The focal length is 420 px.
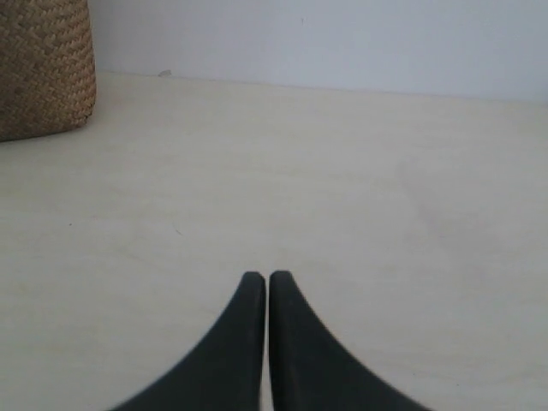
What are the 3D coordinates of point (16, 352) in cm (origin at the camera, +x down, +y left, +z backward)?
(11.0, 17.0, -28.3)

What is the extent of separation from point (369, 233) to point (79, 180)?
0.989 ft

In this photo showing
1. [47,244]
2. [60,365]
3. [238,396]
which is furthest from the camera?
[47,244]

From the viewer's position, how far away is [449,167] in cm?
49.5

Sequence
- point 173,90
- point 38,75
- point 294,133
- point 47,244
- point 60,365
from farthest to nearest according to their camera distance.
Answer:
point 173,90
point 294,133
point 38,75
point 47,244
point 60,365

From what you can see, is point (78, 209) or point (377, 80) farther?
point (377, 80)

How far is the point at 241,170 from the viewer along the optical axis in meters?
0.47

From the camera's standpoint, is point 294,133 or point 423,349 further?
point 294,133

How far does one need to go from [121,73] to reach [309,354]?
698 mm

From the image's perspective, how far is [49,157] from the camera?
18.85 inches

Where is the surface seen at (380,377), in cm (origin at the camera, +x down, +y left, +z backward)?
(12.4, -7.0, -27.8)

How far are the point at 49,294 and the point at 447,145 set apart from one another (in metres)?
0.47

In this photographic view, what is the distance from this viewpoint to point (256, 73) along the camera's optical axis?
2.189 ft

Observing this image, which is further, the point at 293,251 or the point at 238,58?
the point at 238,58

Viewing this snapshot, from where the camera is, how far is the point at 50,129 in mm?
511

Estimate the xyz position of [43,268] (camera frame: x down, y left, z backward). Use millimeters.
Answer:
(66, 185, -344)

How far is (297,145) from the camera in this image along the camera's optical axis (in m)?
0.52

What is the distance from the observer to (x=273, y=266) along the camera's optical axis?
354 millimetres

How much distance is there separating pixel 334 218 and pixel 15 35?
0.37 meters

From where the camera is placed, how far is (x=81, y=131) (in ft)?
1.74

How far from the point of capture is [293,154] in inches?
19.95

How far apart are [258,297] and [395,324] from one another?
24.5 cm

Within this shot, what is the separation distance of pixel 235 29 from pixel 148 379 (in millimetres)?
506
